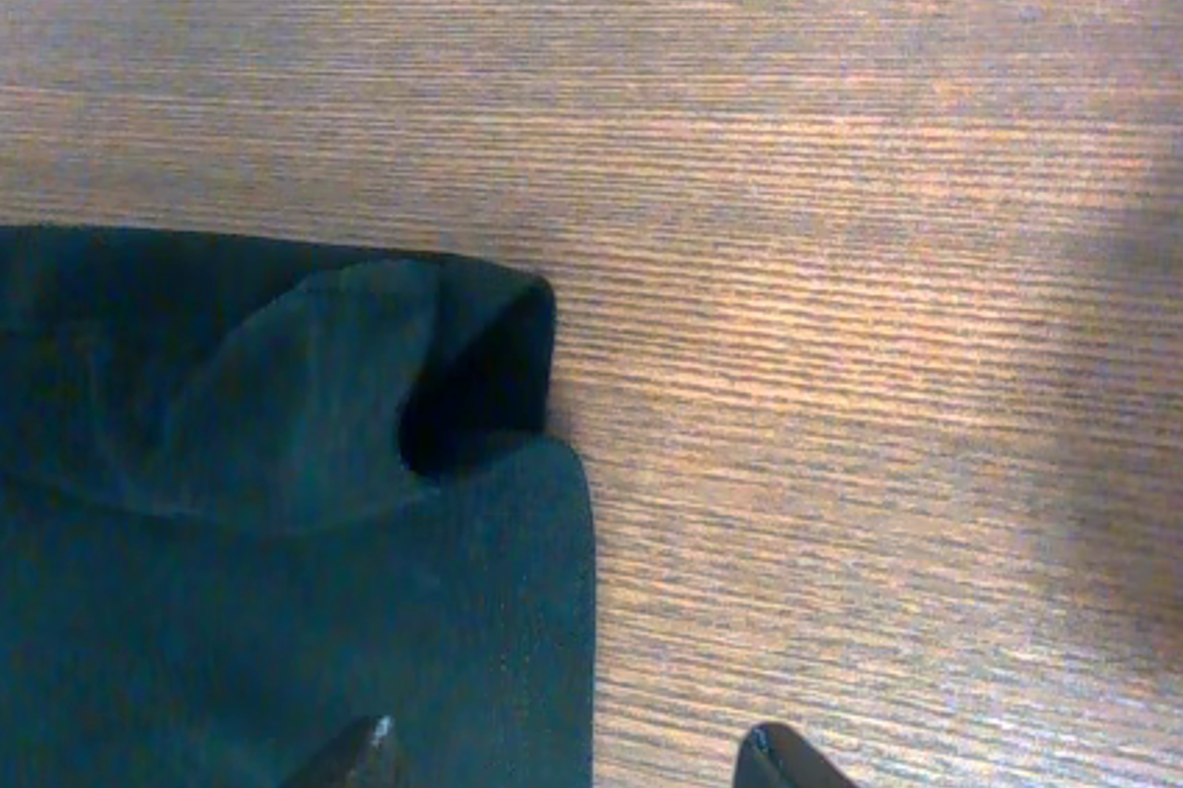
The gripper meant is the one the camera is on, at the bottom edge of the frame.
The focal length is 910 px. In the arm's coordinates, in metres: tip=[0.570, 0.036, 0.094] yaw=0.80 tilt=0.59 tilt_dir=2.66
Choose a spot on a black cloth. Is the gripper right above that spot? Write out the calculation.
Black cloth: pixel (137, 516)
Spot straight below the gripper: (654, 662)
Gap right in the image ≈ -0.126 m
Gap up in the image ≈ 0.031 m
Image right, in the arm's axes = (cos(yaw), sin(yaw)) = (cos(0.80), sin(0.80)) = (0.697, 0.717)
Image up, in the arm's axes = (-sin(yaw), cos(yaw)) = (-0.717, 0.697)
Move = gap right * image right + gap up * image up = -0.126 * (0.697, 0.717) + 0.031 * (-0.717, 0.697) = (-0.110, -0.069) m
Target = tip + move = (0.570, 0.036) + (-0.110, -0.069) = (0.460, -0.033) m
Length of the move = sqrt((-0.110)^2 + (-0.069)^2) = 0.130 m
Lined up (within 0.02 m)? 0.130 >= 0.02, so no
